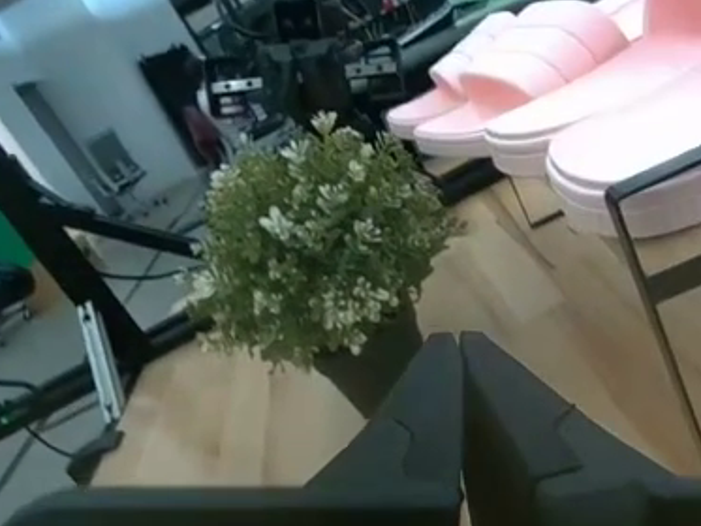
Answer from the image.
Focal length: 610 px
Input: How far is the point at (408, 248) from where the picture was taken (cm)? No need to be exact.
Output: From the viewpoint of this photo, the point at (408, 248) is 37 centimetres away.
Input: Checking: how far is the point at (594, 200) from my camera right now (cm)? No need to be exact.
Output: The point at (594, 200) is at a depth of 21 centimetres.
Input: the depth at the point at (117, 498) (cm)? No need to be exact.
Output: Relative to the camera, the point at (117, 498) sits at a depth of 4 centimetres.
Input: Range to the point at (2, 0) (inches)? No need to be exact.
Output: The depth of the point at (2, 0) is 197 inches.
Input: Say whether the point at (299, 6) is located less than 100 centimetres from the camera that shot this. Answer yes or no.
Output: Yes
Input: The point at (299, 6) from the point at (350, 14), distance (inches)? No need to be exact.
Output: Measured point to point, the point at (299, 6) and the point at (350, 14) are 2 inches apart.
